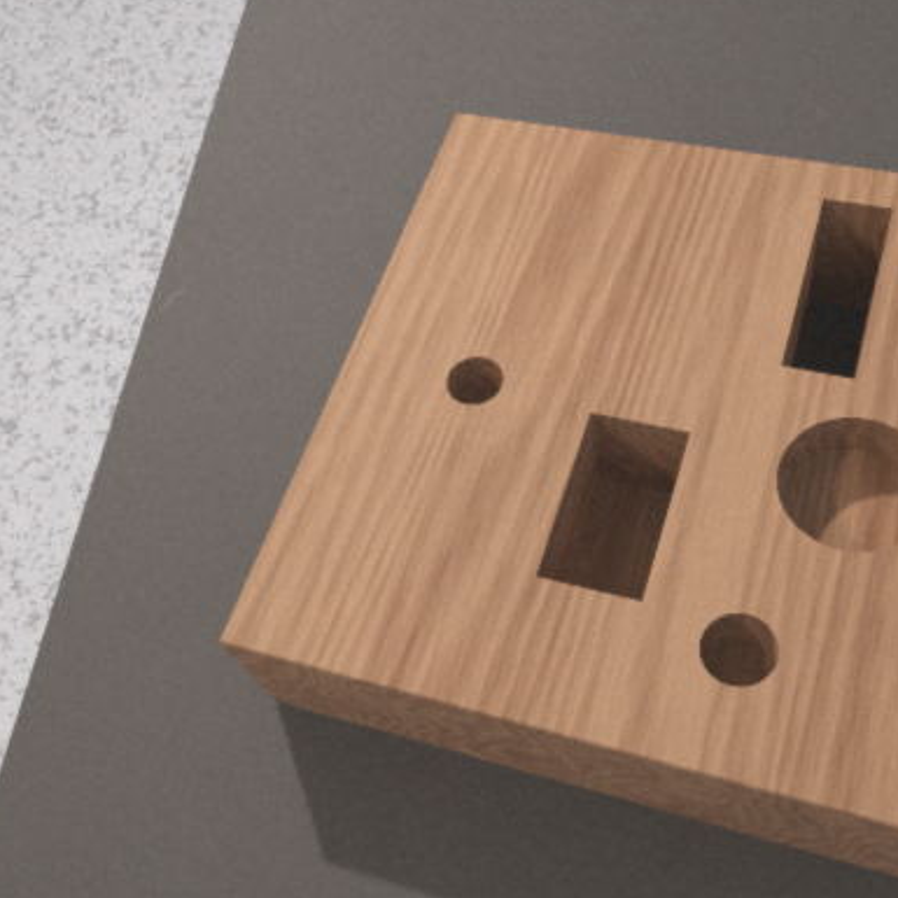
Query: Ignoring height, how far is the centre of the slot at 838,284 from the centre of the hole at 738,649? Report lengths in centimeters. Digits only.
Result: 10.4
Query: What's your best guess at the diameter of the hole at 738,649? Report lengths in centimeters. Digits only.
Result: 1.7
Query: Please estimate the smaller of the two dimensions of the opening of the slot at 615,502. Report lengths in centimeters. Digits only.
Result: 2.6
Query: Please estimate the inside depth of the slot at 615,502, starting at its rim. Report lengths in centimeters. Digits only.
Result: 3.4
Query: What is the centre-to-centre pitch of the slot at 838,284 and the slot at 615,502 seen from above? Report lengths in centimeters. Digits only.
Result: 8.5
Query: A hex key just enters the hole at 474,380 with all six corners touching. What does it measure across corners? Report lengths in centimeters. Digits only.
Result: 1.5
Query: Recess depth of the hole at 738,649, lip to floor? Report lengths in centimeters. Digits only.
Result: 1.6
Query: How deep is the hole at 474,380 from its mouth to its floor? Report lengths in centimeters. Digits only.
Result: 1.6
